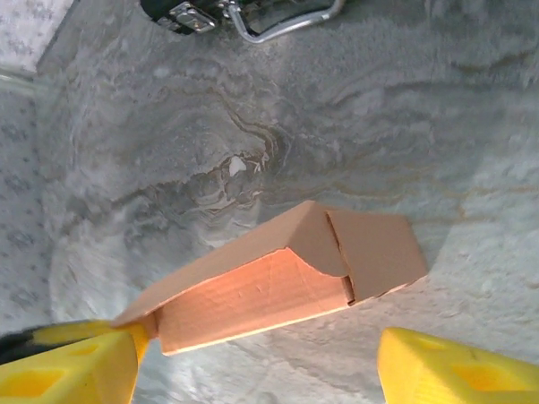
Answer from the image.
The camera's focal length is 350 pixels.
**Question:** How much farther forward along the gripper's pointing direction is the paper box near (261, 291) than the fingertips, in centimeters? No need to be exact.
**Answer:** 7

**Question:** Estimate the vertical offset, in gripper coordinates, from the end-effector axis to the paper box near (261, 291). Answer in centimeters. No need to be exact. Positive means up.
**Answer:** -4

